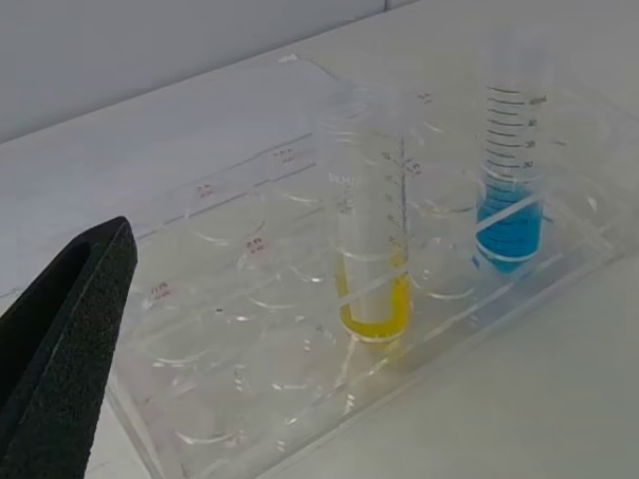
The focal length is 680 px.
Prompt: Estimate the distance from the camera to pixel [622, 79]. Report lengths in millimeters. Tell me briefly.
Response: About 455 mm from the camera.

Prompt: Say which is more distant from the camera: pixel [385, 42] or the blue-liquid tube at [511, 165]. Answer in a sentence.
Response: It would be pixel [385, 42].

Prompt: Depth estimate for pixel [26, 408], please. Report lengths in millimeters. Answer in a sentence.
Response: It's about 79 mm away.

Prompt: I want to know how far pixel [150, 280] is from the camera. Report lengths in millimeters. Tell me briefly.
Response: Looks like 330 mm.

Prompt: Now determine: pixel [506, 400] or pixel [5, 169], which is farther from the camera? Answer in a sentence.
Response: Pixel [5, 169], it's more distant.

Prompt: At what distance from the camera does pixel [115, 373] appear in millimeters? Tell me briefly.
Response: About 291 mm.

